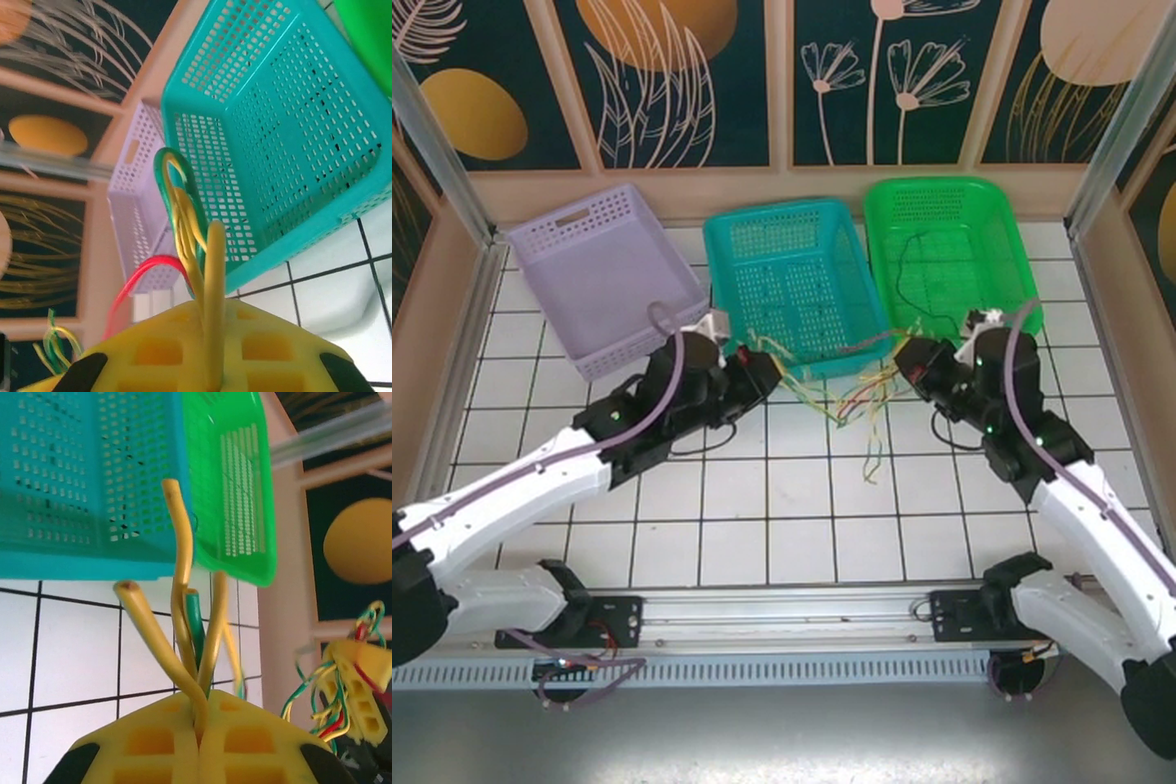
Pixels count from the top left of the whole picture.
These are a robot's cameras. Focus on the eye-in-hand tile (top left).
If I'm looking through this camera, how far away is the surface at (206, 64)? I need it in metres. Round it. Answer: About 0.48 m.
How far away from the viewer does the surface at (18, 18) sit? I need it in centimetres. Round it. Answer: Depth: 52 cm.
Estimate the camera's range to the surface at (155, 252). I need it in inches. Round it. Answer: The depth is 20 in.
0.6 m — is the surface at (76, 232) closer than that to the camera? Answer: no
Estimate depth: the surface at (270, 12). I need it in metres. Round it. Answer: Maybe 0.42 m.
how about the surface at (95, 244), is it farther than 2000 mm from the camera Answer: no
